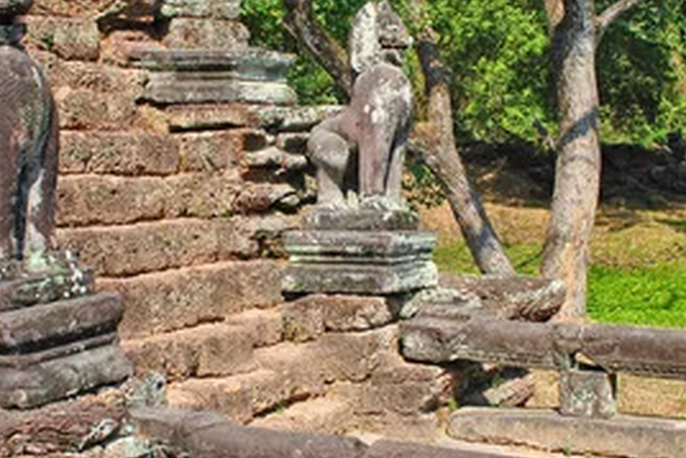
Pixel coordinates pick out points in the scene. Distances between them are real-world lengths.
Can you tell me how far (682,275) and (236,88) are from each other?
44.4 ft

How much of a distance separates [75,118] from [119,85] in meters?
0.63

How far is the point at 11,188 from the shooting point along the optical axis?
4590 mm

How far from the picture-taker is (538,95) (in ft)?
71.3

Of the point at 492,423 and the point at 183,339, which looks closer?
the point at 183,339

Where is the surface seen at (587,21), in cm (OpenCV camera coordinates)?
(260, -221, 1345)

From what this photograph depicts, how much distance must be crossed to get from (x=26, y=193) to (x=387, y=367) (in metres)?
3.39

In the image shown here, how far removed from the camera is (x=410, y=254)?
7.69 meters

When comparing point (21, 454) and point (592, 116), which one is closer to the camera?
point (21, 454)

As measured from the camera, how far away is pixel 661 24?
2228cm

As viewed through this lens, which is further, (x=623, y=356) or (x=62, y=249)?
(x=623, y=356)

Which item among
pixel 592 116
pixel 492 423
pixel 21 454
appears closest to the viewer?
pixel 21 454

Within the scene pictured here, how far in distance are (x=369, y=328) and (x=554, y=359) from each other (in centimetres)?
110

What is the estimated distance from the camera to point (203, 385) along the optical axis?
6.29 metres

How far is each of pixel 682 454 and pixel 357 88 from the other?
9.21 ft

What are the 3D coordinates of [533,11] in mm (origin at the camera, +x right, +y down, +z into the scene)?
(3021, -3446, 19998)

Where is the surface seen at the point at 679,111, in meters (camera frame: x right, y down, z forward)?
(6.35, -2.22, 23.80)

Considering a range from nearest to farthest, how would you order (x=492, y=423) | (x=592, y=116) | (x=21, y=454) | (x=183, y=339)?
1. (x=21, y=454)
2. (x=183, y=339)
3. (x=492, y=423)
4. (x=592, y=116)

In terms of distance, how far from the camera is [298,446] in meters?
4.35

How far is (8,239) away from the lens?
459 cm

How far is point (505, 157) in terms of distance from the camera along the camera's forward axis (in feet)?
87.3

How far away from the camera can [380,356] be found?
24.8 ft

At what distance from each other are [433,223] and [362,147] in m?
16.3
